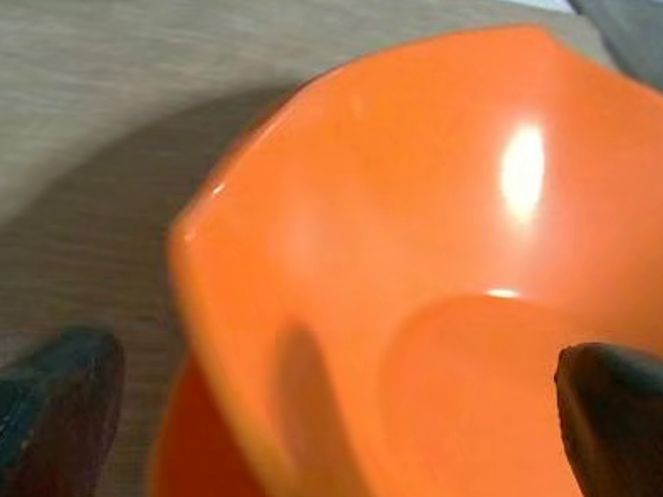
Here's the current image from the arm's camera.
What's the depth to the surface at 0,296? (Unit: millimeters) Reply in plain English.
Roughly 171 millimeters from the viewpoint.
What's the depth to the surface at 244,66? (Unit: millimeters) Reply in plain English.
Roughly 274 millimeters from the viewpoint.
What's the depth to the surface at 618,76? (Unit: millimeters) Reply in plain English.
Roughly 214 millimeters from the viewpoint.
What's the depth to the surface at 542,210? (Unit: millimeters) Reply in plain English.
Roughly 215 millimeters from the viewpoint.
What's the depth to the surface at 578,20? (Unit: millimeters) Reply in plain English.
Roughly 402 millimeters from the viewpoint.
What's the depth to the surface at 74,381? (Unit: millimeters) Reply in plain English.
Roughly 77 millimeters from the viewpoint.
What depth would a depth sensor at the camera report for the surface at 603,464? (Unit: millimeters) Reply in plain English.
The camera is 89 millimeters from the surface at 603,464.
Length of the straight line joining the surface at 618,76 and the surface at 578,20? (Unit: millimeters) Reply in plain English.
Around 209 millimeters.
